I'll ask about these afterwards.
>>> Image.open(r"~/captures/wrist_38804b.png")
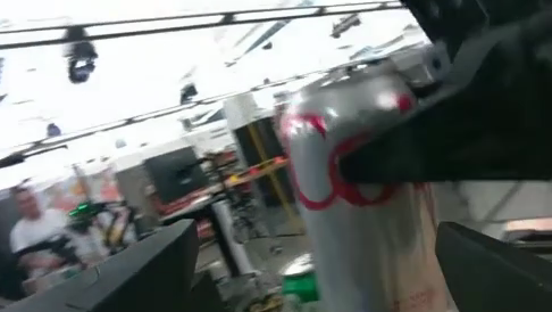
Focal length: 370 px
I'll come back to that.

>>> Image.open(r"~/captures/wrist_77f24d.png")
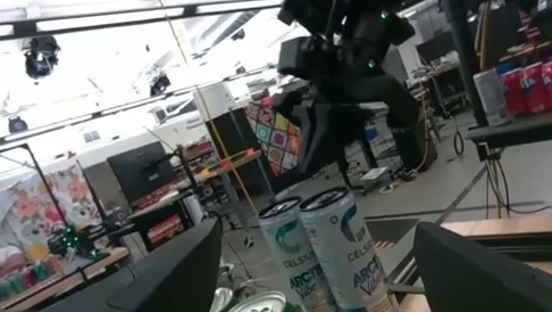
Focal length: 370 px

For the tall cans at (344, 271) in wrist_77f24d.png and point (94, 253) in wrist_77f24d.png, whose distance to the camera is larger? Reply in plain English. Seen from the camera, of the tall cans at (344, 271) in wrist_77f24d.png and point (94, 253) in wrist_77f24d.png the further one is point (94, 253) in wrist_77f24d.png.
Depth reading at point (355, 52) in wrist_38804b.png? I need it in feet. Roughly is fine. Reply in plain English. The camera is separated from point (355, 52) in wrist_38804b.png by 18 ft.
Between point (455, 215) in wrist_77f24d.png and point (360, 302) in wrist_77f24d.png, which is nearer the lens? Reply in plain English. Of point (455, 215) in wrist_77f24d.png and point (360, 302) in wrist_77f24d.png, the one nearer the lens is point (360, 302) in wrist_77f24d.png.
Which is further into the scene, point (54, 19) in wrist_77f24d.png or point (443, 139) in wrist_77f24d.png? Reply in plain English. Depth comparison of point (54, 19) in wrist_77f24d.png and point (443, 139) in wrist_77f24d.png: the farther is point (443, 139) in wrist_77f24d.png.
